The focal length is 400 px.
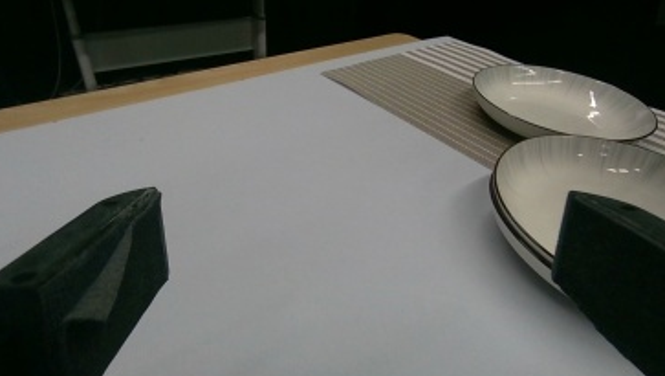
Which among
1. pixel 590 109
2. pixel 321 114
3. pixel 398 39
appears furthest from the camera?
pixel 398 39

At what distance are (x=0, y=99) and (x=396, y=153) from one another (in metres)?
1.547

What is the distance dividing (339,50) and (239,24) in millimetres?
1311

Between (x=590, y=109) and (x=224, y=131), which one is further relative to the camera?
(x=590, y=109)

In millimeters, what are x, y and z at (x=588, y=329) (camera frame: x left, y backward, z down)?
(-149, -235, 82)

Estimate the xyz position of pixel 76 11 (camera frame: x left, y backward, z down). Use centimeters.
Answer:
(91.2, -137.0, -62.5)

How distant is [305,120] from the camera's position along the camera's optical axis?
0.409 meters

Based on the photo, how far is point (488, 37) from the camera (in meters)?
1.025

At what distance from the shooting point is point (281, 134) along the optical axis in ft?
1.258

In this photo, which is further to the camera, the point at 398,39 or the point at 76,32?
the point at 76,32

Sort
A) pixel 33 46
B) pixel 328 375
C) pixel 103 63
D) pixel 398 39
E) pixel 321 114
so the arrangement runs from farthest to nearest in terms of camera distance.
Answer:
pixel 103 63 → pixel 33 46 → pixel 398 39 → pixel 321 114 → pixel 328 375

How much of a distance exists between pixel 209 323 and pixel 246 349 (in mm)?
26

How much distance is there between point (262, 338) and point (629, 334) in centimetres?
17.3

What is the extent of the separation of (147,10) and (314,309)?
164.6 cm

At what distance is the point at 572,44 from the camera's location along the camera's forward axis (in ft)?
2.675

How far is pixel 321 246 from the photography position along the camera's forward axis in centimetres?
27.0

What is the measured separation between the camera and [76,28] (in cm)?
137.7

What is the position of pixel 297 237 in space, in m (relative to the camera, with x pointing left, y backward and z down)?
(0.024, -0.275, 0.034)

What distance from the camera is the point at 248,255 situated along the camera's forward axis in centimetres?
25.8

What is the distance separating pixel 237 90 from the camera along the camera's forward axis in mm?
453

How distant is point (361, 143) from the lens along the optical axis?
38.1 cm

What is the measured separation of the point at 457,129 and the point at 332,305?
26.1 cm

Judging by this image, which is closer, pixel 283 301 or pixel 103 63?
pixel 283 301
